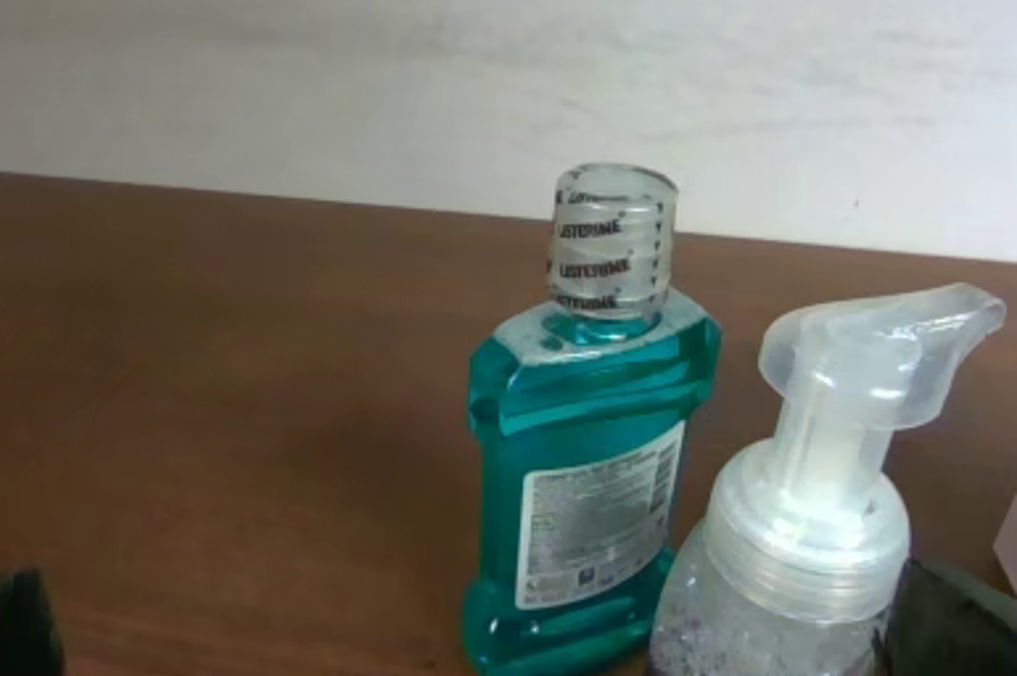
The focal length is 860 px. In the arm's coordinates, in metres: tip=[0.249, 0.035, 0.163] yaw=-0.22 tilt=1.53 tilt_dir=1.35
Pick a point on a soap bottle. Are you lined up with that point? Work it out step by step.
Soap bottle: pixel (780, 584)
Where the gripper would land if lowered straight down: below the picture
Offset right in the picture ~ 0.064 m
Offset up in the picture ~ 0.058 m
Picture right, in the arm's axes = (cos(yaw), sin(yaw)) = (cos(-0.22), sin(-0.22)) = (0.976, -0.218)
Picture up, in the arm's axes = (-sin(yaw), cos(yaw)) = (0.218, 0.976)
Move = offset right * picture right + offset up * picture up = 0.064 * (0.976, -0.218) + 0.058 * (0.218, 0.976) = (0.075, 0.043) m
New position = tip + move = (0.249, 0.035) + (0.075, 0.043) = (0.324, 0.078) m
Distance to move = sqrt(0.075**2 + 0.043**2) = 0.086 m
Lined up (within 0.02 m)? 0.086 >= 0.02, so no
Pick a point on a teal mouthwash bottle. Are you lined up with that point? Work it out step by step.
Teal mouthwash bottle: pixel (593, 368)
Where the gripper would land if lowered straight down: below the picture
Offset right in the picture ~ 0.032 m
Offset up in the picture ~ 0.123 m
Picture right, in the arm's axes = (cos(yaw), sin(yaw)) = (cos(-0.22), sin(-0.22)) = (0.976, -0.218)
Picture up, in the arm's axes = (-sin(yaw), cos(yaw)) = (0.218, 0.976)
Move = offset right * picture right + offset up * picture up = 0.032 * (0.976, -0.218) + 0.123 * (0.218, 0.976) = (0.058, 0.113) m
New position = tip + move = (0.249, 0.035) + (0.058, 0.113) = (0.307, 0.148) m
Distance to move = sqrt(0.058**2 + 0.113**2) = 0.127 m
Lined up (within 0.02 m)? 0.127 >= 0.02, so no
